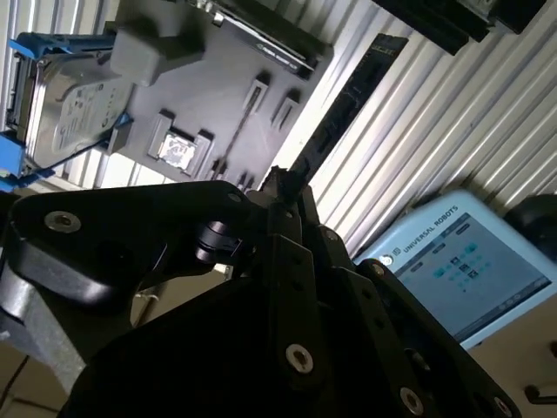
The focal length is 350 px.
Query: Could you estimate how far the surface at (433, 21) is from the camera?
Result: 207 millimetres
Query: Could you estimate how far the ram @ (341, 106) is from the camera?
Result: 140 millimetres
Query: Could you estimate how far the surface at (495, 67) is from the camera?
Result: 345 millimetres
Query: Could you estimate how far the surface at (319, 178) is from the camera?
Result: 414 millimetres
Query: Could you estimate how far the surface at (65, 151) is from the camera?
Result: 297 millimetres
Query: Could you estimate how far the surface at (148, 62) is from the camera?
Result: 227 millimetres
